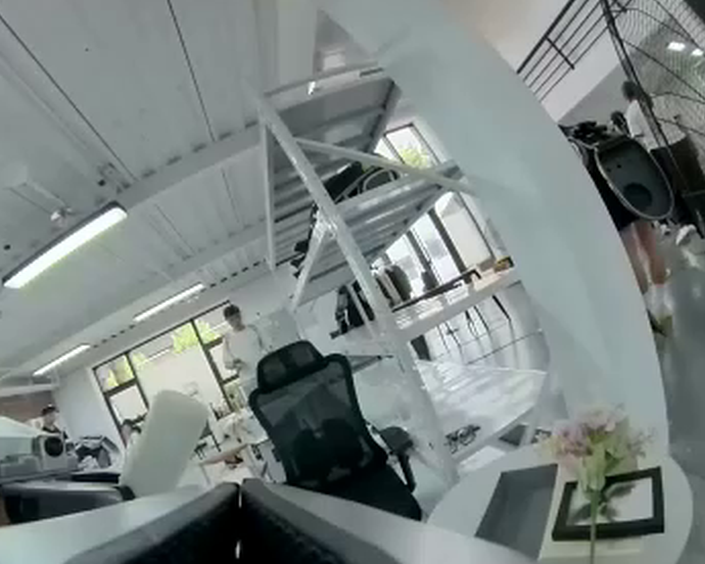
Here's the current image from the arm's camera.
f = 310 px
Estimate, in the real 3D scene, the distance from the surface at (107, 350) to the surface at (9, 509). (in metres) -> 4.83 meters
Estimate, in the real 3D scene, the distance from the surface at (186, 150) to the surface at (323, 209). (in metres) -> 2.12 meters
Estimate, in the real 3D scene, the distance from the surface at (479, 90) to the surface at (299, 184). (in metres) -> 1.07 meters
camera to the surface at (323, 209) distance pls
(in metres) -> 0.91 meters
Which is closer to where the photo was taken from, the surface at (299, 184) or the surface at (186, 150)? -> the surface at (299, 184)
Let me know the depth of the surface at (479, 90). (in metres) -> 0.81 meters
